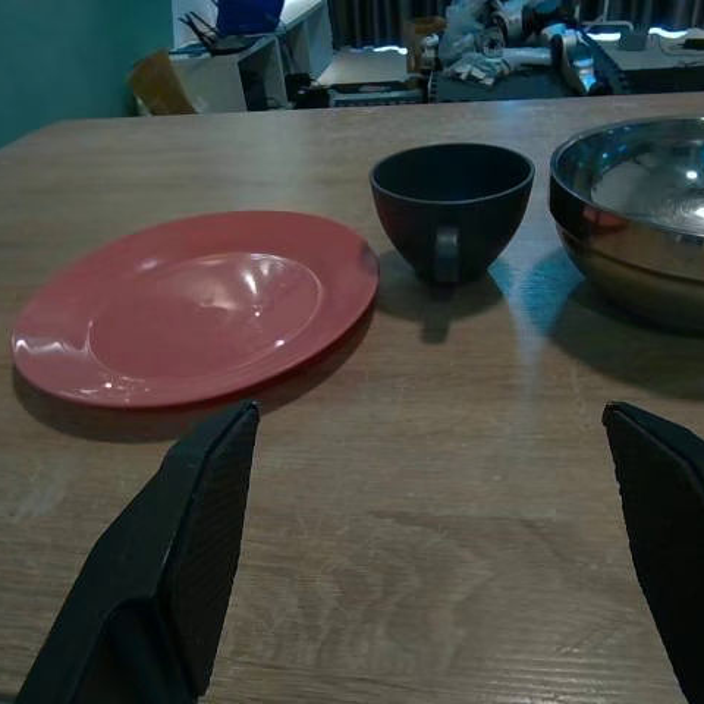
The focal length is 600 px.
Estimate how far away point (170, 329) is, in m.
0.34
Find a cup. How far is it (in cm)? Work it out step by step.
Position in the image: (421, 206)
Endpoints: (379, 214), (522, 214)
Span in the image = 522 − 379 = 143 px
True span ≈ 7.8 cm
Depth = focal length × true span ÷ span in the image = 600 × 7.8 ÷ 143 = 32.7 cm
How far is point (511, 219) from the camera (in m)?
0.32
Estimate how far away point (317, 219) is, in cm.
40.4
